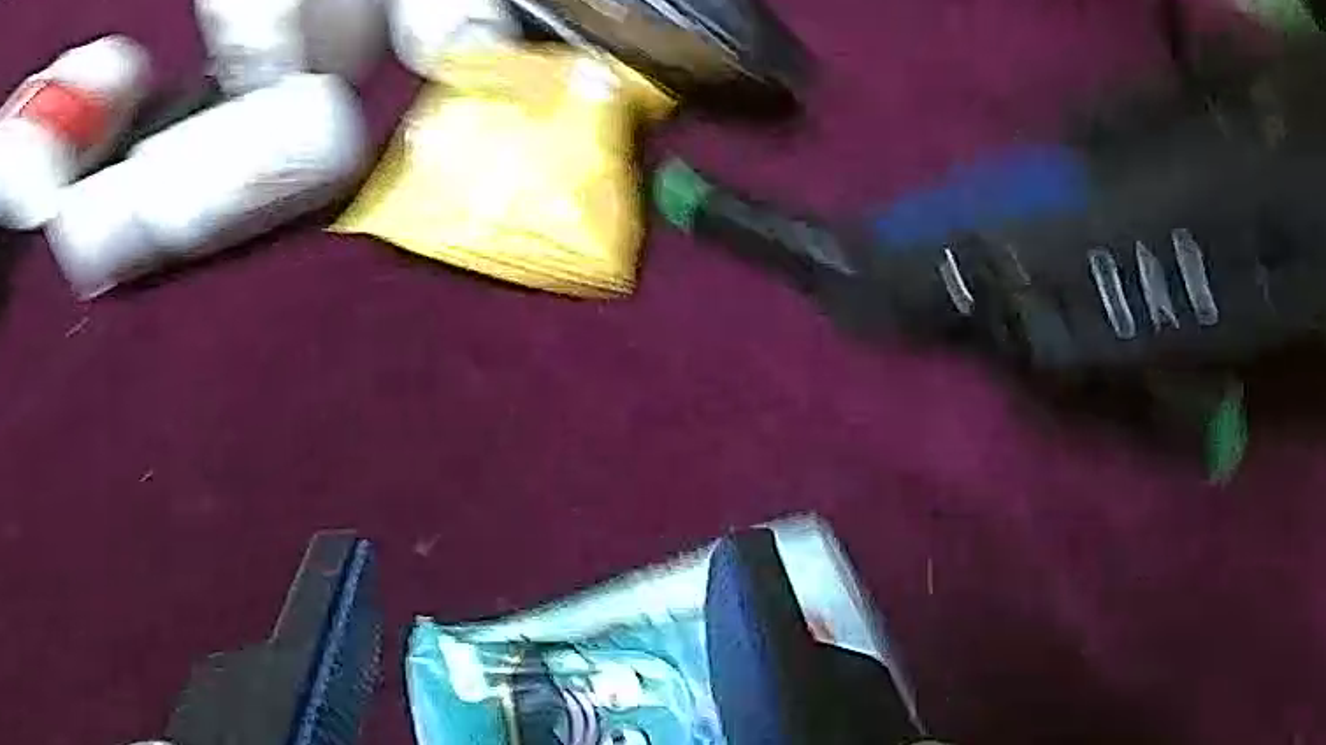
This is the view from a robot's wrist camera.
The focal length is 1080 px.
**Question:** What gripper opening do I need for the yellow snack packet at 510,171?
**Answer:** 60 mm

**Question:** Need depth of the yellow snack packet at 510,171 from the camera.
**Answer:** 253 mm

